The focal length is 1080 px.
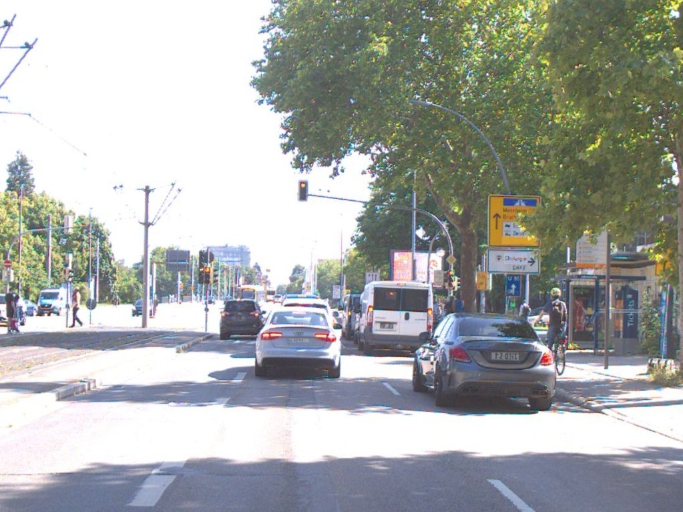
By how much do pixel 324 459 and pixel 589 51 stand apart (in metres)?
12.4

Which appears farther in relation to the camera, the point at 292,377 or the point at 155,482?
the point at 292,377

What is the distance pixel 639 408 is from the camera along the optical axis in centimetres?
1678

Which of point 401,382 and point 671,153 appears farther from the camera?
point 401,382

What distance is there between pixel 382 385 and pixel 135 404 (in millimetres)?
6082

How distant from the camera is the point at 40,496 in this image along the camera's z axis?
8.38m

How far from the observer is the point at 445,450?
451 inches

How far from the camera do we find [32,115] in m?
25.4

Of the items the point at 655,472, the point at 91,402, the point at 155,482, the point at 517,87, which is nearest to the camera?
the point at 155,482

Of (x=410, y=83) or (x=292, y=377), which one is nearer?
(x=292, y=377)

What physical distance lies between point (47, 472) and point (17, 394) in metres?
7.15

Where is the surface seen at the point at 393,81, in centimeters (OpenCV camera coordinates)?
(180, -578, 3778)

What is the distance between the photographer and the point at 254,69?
44.4 m

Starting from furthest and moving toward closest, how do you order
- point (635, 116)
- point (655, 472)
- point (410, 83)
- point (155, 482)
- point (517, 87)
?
point (410, 83), point (517, 87), point (635, 116), point (655, 472), point (155, 482)

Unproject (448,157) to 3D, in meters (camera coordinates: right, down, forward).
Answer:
(3.85, -3.38, 38.80)

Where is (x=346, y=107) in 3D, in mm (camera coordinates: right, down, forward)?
(153, -5057, 38898)

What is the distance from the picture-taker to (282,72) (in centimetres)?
4244

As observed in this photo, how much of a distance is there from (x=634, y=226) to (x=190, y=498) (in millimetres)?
13905

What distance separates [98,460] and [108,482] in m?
1.47

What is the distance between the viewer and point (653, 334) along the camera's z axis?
113 ft

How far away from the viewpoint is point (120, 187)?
5817cm

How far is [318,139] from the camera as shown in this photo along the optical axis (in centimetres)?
4203

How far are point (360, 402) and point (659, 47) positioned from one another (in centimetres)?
808
